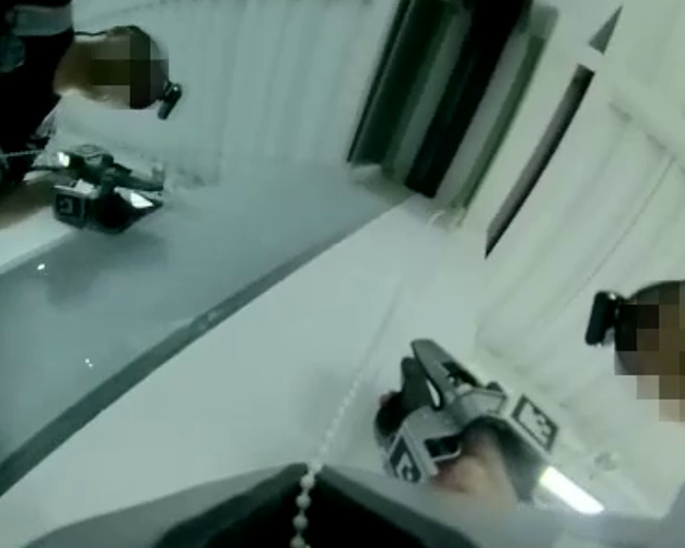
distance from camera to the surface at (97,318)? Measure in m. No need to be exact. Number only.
0.26
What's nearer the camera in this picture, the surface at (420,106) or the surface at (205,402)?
surface at (205,402)
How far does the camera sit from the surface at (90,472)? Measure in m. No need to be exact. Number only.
0.14
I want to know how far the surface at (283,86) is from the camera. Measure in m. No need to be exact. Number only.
1.65
